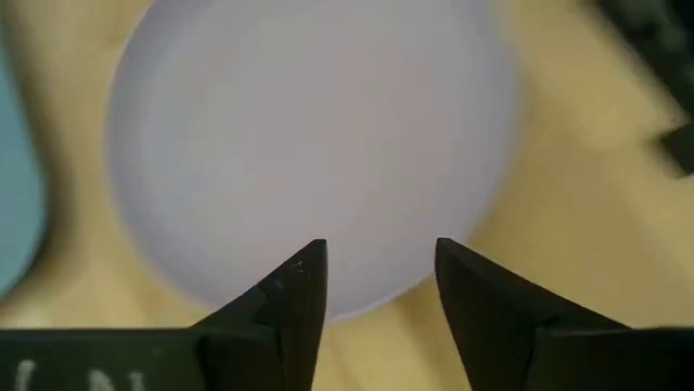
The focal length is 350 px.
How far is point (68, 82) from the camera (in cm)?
28.9
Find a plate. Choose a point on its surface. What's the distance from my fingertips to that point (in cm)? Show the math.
Where the fingertips would meet: at (382, 260), depth ≈ 11.0 cm
Plate: at (311, 118), depth ≈ 24.1 cm
Forward = object depth - fingertip depth = 24.1 - 11.0 = 13.1 cm
Right of the fingertips ≈ -3.6 cm
Down from the fingertips ≈ -7.4 cm
Distance = √(forward² + right² + down²) = √(13.1² + (-3.6)² + (-7.4)²) = 15.5 cm
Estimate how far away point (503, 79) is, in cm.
22.0
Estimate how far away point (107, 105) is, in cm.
23.6
